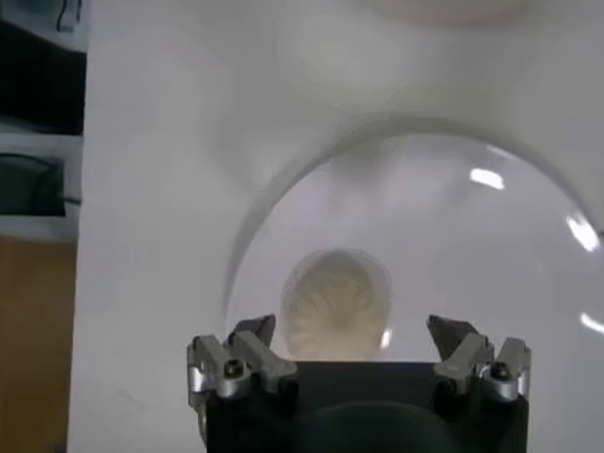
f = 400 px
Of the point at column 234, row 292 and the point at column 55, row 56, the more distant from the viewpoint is the point at column 55, row 56.
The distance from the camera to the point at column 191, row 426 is 326 millimetres.
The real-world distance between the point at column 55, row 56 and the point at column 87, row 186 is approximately 616 millimetres.
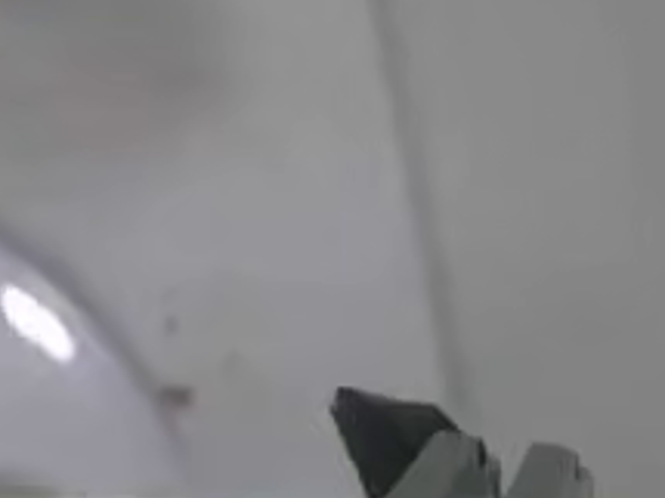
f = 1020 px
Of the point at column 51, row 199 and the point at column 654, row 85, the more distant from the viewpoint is the point at column 654, row 85.
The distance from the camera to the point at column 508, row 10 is 536 millimetres.
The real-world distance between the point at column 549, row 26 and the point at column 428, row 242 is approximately 128 millimetres.
